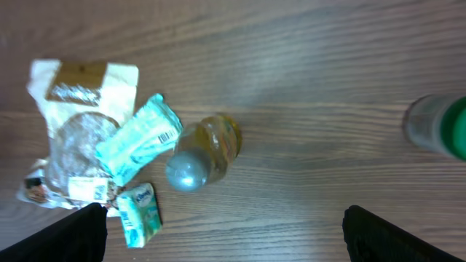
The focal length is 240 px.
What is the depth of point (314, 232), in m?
0.328
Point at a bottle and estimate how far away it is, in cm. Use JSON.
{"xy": [434, 121], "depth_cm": 23.8}
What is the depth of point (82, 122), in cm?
32.7
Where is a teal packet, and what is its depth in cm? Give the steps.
Location: (136, 202)
Endpoints: (133, 188), (146, 242)
Apparent size = √((146 − 133)² + (242 − 188)²) = 56 px
Physical size ≈ 7.6 cm
Distance from the camera = focal length × physical size ÷ apparent size = 240 × 7.6 ÷ 56 = 32.6 cm
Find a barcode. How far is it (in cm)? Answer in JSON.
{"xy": [165, 137], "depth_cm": 32.0}
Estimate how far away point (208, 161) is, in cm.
18.0
